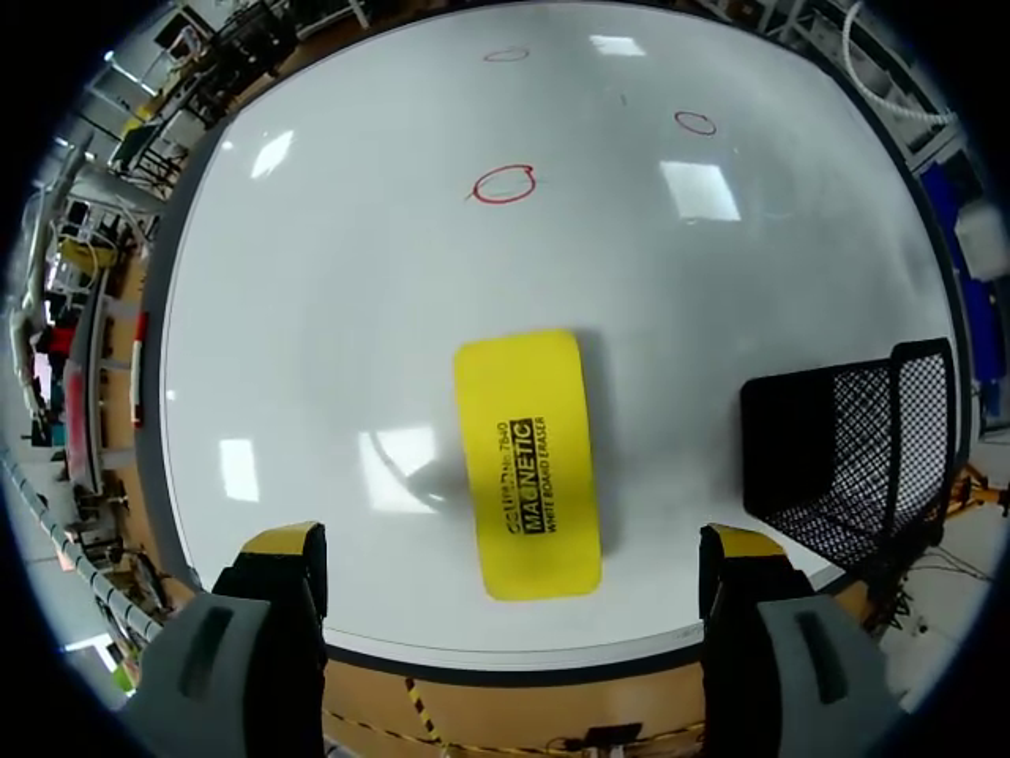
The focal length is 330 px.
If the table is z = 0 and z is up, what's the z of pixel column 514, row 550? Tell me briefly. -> Its height is 0.027 metres.
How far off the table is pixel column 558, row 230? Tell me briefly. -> Its height is 0.000 metres.
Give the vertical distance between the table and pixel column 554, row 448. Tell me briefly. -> Its height is 0.026 metres.
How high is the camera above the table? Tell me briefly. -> It's 0.151 metres up.
